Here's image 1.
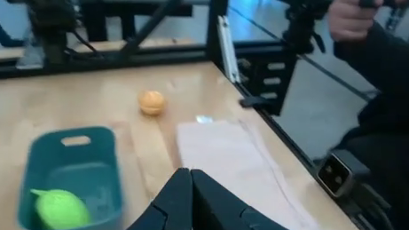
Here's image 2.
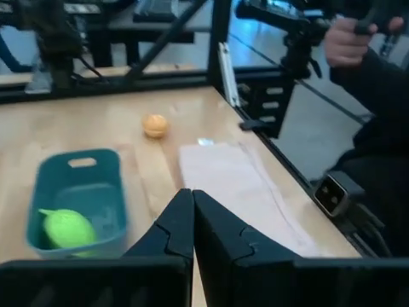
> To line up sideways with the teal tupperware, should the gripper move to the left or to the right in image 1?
left
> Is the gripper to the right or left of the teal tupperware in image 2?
right
